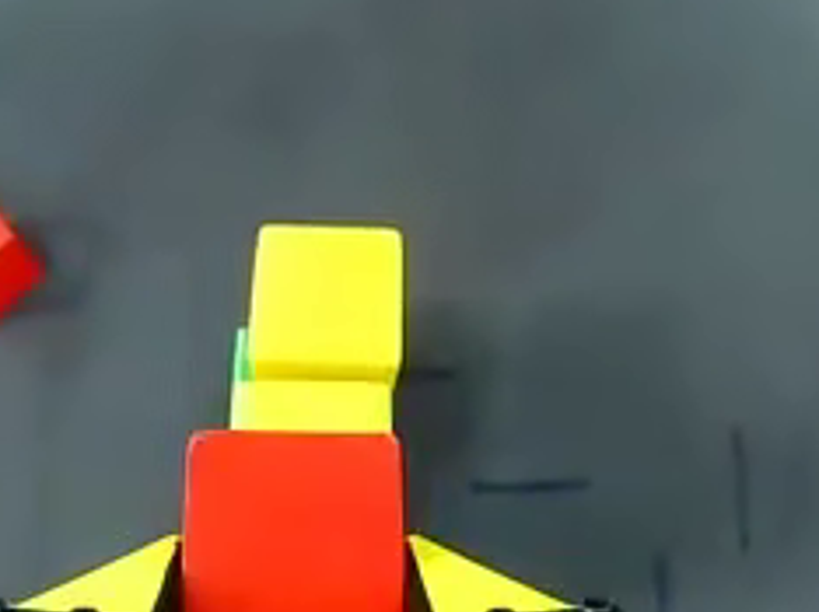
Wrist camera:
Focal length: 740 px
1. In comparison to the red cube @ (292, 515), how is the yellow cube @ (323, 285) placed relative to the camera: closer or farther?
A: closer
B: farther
B
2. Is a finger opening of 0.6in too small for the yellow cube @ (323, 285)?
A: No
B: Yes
B
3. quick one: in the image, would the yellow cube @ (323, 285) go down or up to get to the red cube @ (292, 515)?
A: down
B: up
A
